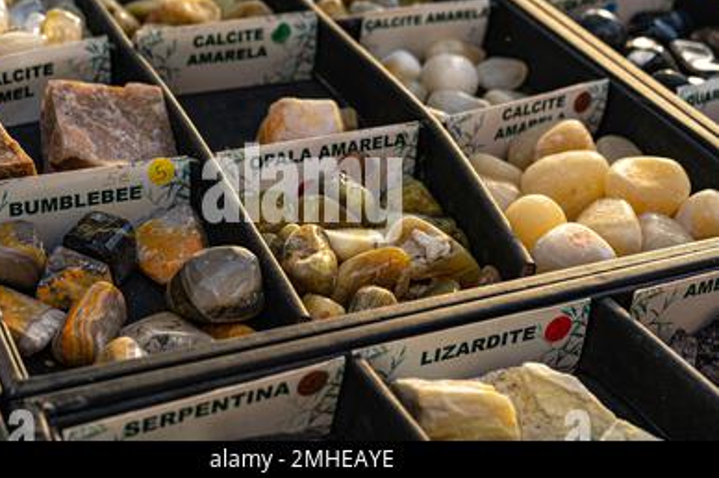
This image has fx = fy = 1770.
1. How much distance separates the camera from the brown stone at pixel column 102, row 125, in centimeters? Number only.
60.3
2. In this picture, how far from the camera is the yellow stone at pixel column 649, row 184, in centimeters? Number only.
60.4
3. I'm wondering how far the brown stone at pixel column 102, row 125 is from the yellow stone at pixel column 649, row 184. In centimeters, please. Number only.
18.8
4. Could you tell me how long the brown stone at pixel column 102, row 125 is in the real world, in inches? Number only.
1.7
